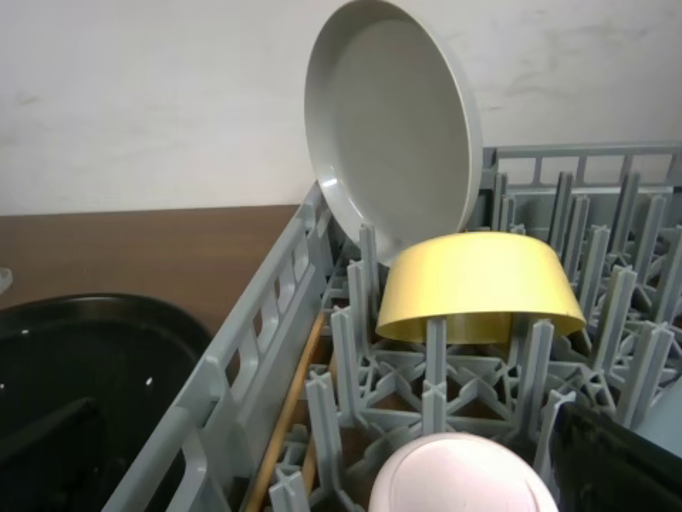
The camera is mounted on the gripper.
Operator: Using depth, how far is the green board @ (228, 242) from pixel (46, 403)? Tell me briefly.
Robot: I'd need a view that shows the green board, and this one doesn't.
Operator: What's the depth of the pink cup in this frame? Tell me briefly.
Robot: It's roughly 14.6 centimetres from the lens.
